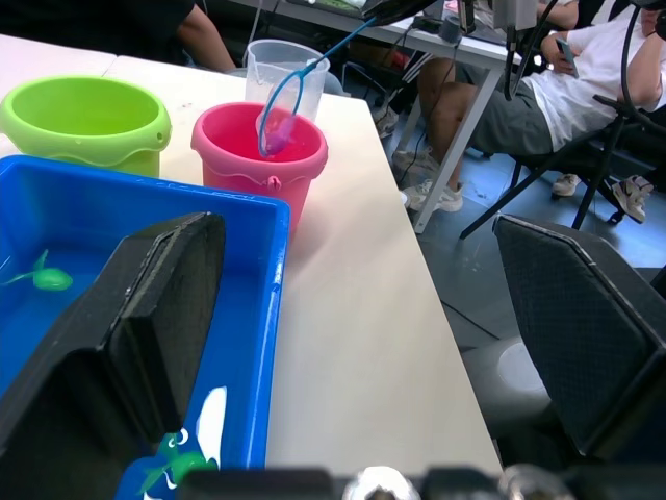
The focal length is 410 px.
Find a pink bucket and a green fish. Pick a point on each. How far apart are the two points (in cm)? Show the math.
Pink bucket: pixel (287, 177), depth ≈ 30.0 cm
Green fish: pixel (47, 278), depth ≈ 27.3 cm
Offset across the image ≈ 17.5 cm
Depth offset = 30.0 − 27.3 = 2.7 cm
Total distance = √(offset across the image² + depth offset²) = √(17.5² + 2.7²) = 17.7 cm
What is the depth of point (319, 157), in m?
0.32
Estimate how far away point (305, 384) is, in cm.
27.3
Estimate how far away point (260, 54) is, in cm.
44.3
